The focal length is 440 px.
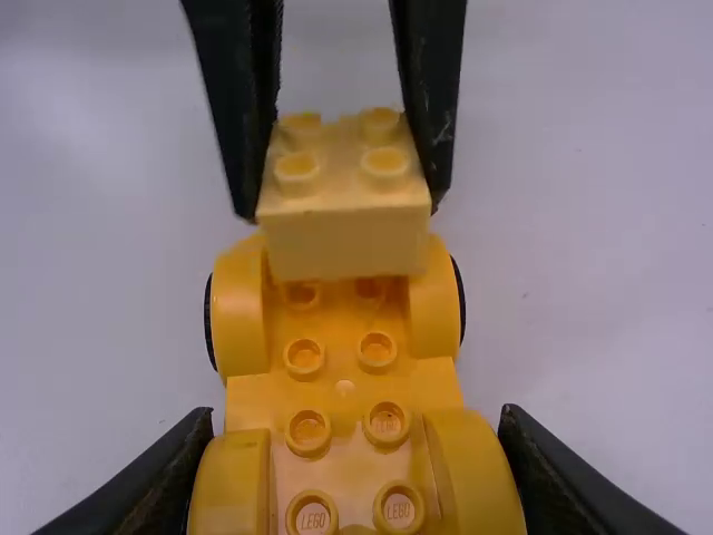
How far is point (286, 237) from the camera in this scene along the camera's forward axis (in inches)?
3.34

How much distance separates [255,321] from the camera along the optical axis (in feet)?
0.306

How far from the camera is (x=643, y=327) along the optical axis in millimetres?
126

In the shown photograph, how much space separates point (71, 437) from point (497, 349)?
0.377 ft

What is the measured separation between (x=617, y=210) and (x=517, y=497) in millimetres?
118

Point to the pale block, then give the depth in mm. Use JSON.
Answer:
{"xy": [348, 229], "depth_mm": 84}

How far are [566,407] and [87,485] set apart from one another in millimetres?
121

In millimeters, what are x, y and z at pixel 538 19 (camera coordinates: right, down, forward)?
(97, -136, 232)

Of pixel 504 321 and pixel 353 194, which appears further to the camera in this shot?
pixel 504 321

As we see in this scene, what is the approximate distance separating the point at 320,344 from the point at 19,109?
0.193 meters

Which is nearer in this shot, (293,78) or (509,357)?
(509,357)

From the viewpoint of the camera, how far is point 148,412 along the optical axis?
0.114 metres

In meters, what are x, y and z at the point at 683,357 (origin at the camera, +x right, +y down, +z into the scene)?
(0.091, 0.024, 0.120)

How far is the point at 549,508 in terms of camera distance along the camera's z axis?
6.9cm

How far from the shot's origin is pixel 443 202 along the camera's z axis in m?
0.156

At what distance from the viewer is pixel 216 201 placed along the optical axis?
15.8 centimetres

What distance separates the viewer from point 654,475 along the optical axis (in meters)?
0.103

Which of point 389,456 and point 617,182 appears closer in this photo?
point 389,456
